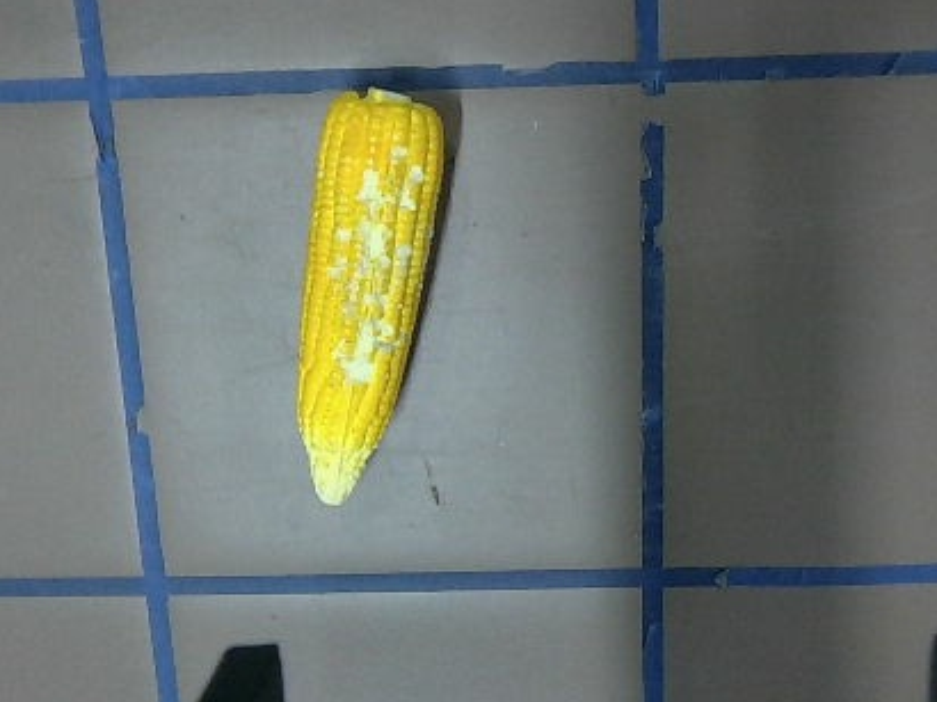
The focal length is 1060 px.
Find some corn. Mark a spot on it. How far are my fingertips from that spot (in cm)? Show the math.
Where the fingertips would meet: at (597, 664), depth ≈ 16.0 cm
Corn: at (380, 161), depth ≈ 42.0 cm
Ahead = object depth − fingertip depth = 42.0 − 16.0 = 26.0 cm
Right of the fingertips ≈ -6.7 cm
Down from the fingertips ≈ -10.5 cm
Distance = √(ahead² + right² + down²) = √(26.0² + (-6.7)² + (-10.5)²) = 28.8 cm
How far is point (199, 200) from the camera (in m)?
0.472
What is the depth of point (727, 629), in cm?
51.6
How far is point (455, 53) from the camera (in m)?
0.454
